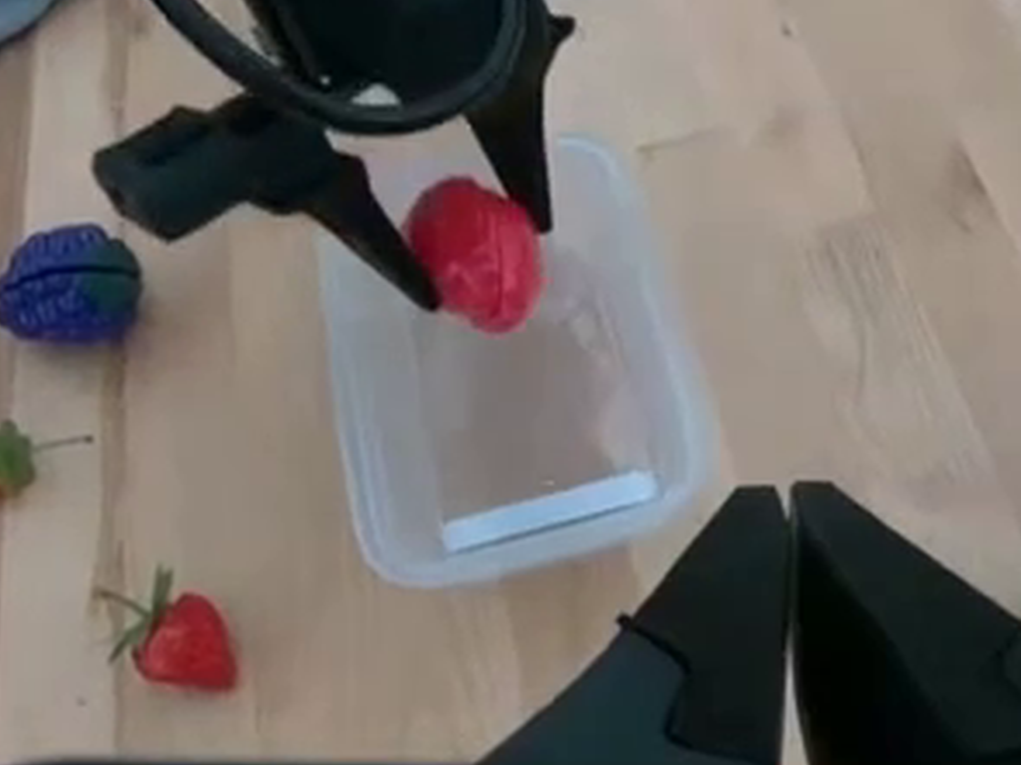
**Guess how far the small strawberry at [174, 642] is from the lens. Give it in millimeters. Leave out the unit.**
380

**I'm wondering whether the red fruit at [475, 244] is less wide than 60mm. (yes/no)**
Yes.

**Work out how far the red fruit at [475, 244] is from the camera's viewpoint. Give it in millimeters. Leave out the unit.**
381

